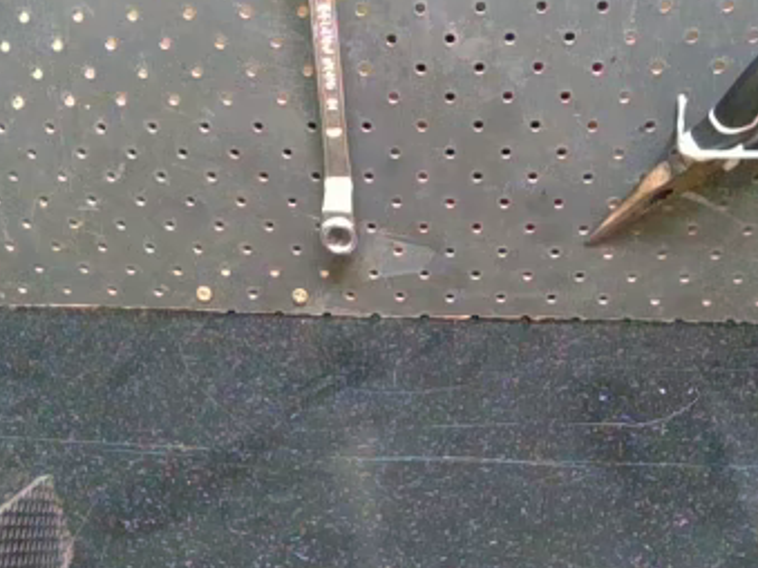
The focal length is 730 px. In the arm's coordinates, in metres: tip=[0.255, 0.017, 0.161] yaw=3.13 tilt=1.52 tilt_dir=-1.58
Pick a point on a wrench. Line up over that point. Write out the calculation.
Wrench: pixel (329, 43)
Going straight down, the gripper lands: below the image
Gap right in the image ~ -0.046 m
Gap up in the image ~ 0.252 m
Image right, in the arm's axes = (cos(yaw), sin(yaw)) = (cos(3.13), sin(3.13)) = (-1.000, 0.012)
Image up, in the arm's axes = (-sin(yaw), cos(yaw)) = (-0.012, -1.000)
Move = gap right * image right + gap up * image up = -0.046 * (-1.000, 0.012) + 0.252 * (-0.012, -1.000) = (0.043, -0.253) m
New position = tip + move = (0.255, 0.017) + (0.043, -0.253) = (0.298, -0.236) m
Distance to move = sqrt(0.043**2 + (-0.253)**2) = 0.257 m
Lined up before the move (within 0.02 m)? 0.257 >= 0.02, so no
